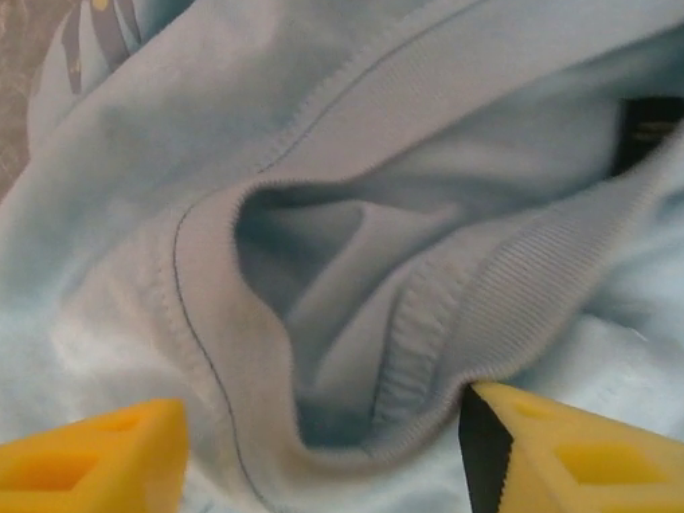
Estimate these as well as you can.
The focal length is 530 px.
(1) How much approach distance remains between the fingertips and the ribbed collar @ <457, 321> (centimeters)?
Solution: 1.4 cm
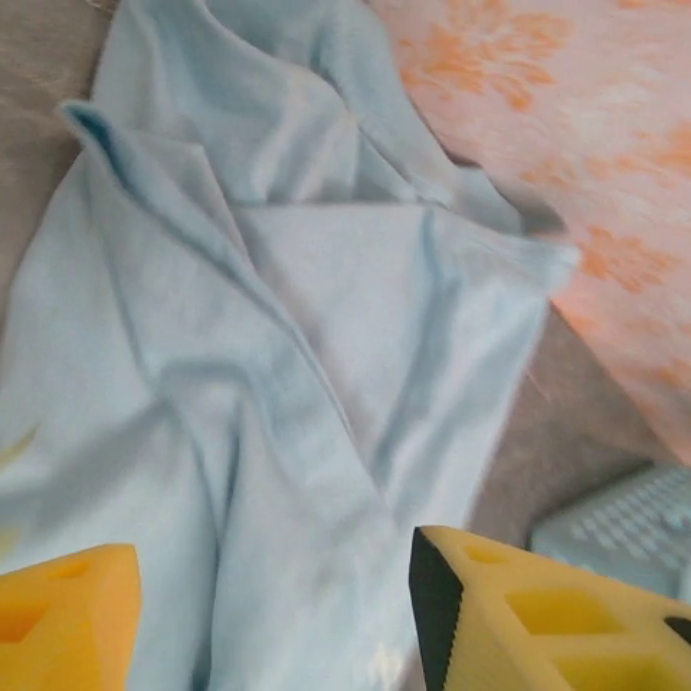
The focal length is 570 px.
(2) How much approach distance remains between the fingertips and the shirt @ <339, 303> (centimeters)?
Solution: 13.8 cm
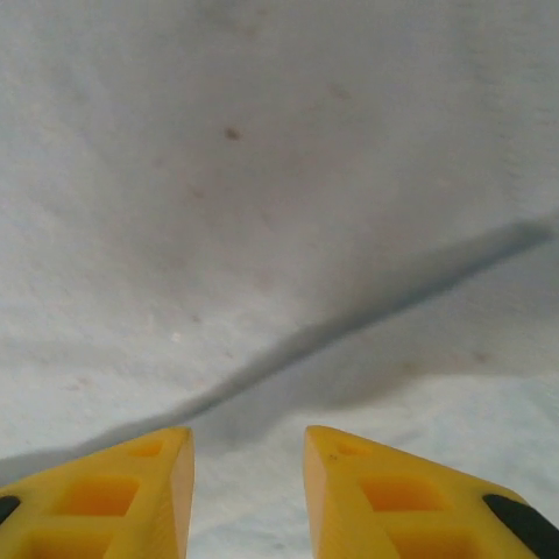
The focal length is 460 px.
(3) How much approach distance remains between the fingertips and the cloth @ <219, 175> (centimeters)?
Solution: 2.9 cm
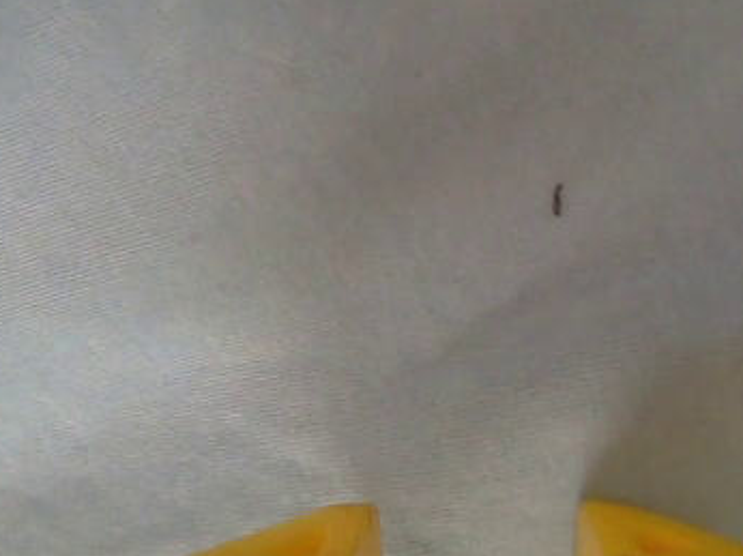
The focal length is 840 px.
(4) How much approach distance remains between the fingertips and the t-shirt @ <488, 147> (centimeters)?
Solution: 2.0 cm
